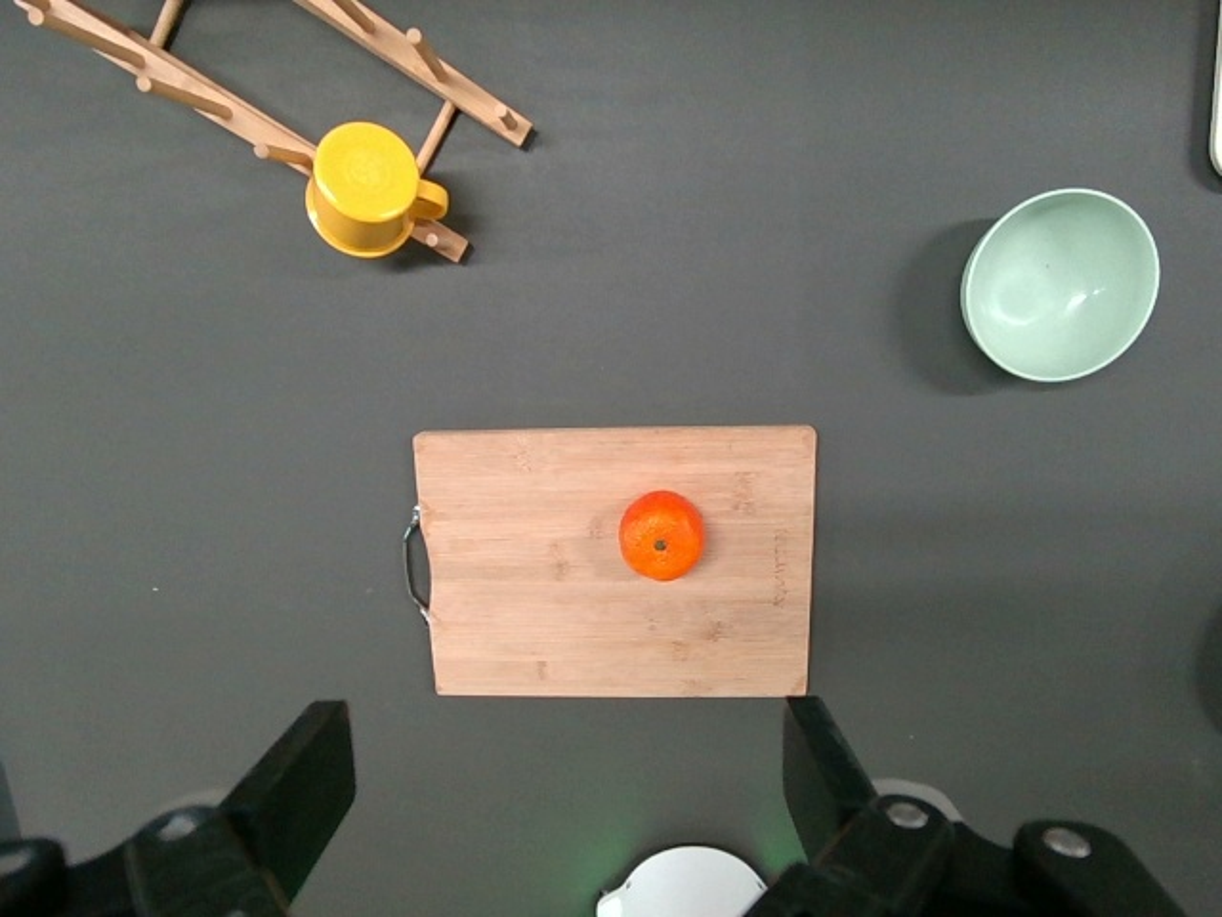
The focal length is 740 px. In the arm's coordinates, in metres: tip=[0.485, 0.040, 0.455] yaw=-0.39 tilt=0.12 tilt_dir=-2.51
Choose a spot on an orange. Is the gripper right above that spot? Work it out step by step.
Orange: at (663, 533)
Where the gripper would land: (638, 437)
Gap right in the image: about 0.019 m
Gap up in the image: about -0.065 m
Image right, in the arm's axes = (cos(yaw), sin(yaw)) = (cos(-0.39), sin(-0.39)) = (0.925, -0.380)
Image up, in the arm's axes = (-sin(yaw), cos(yaw)) = (0.380, 0.925)
Move = gap right * image right + gap up * image up = 0.019 * (0.925, -0.380) + (-0.065) * (0.380, 0.925) = (-0.007, -0.067) m
New position = tip + move = (0.485, 0.040) + (-0.007, -0.067) = (0.478, -0.027) m
Length of the move = sqrt((-0.007)^2 + (-0.067)^2) = 0.067 m
Lined up (within 0.02 m)? 0.067 >= 0.02, so no
